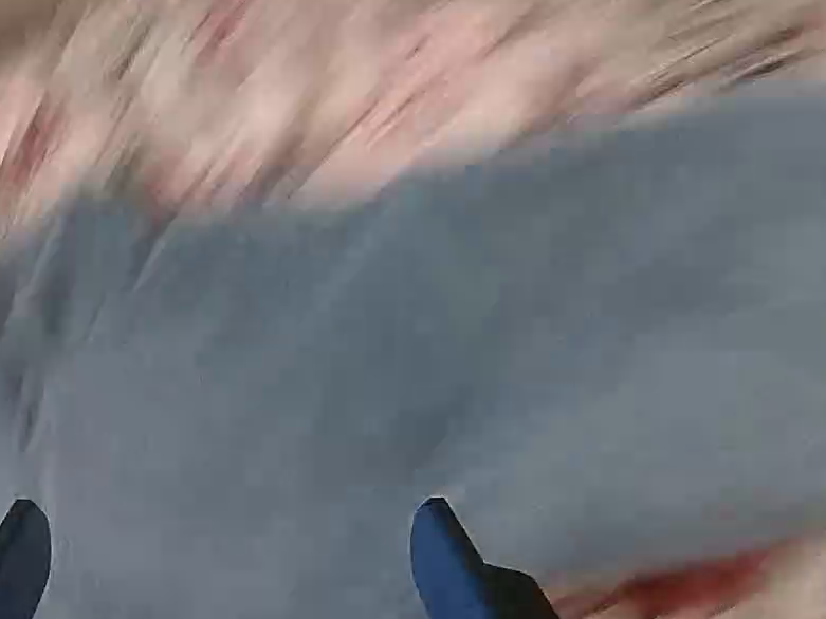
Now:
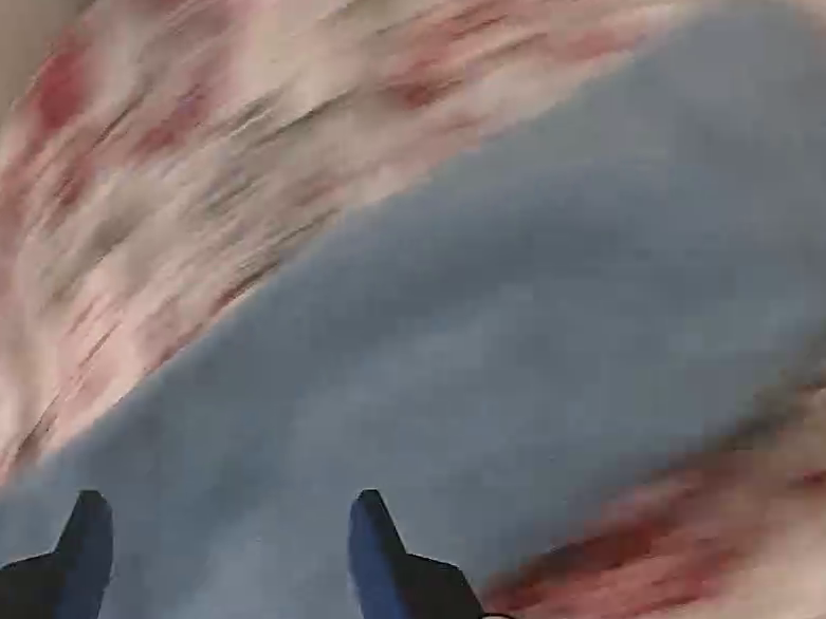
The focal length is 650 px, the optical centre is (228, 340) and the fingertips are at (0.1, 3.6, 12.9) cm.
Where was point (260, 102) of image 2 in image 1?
out of view
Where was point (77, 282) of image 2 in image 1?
[434, 5]
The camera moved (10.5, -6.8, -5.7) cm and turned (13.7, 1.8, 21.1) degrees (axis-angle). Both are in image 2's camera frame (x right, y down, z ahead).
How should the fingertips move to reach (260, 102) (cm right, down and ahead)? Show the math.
Same point in image 1: out of view, so can't triangulate
Depth ≈ 23.4 cm
Right of the camera ≈ 1.2 cm
Down from the camera ≈ -9.0 cm
Offset = (right, down, depth) - fingertips = (1.2, -9.0, 23.4) - (0.1, 3.6, 12.9) = (1.1, -12.6, 10.5) cm
If I closed now, would that point be between the fingertips? no
